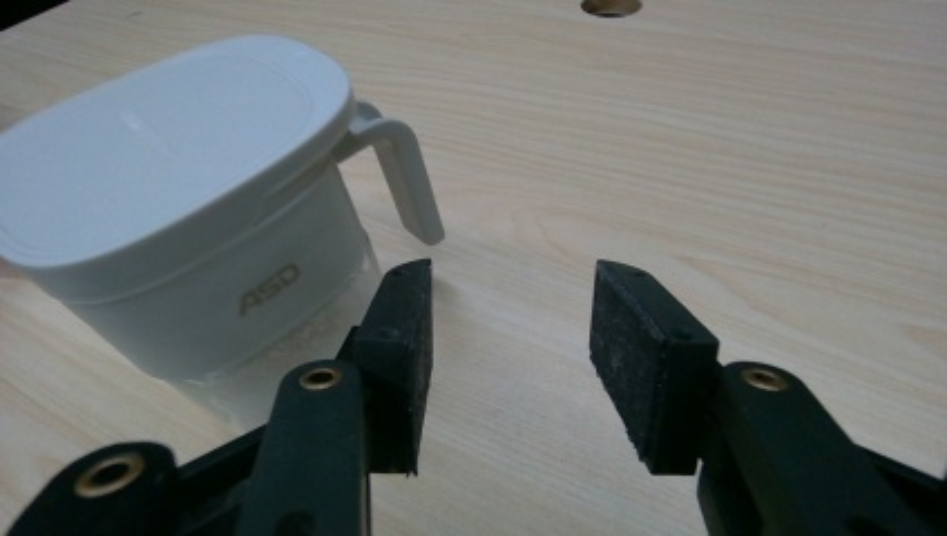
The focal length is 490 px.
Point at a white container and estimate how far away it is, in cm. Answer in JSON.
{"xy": [179, 219], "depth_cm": 10.0}
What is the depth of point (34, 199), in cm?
10.8
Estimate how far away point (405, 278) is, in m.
0.095
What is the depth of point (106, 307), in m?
0.104
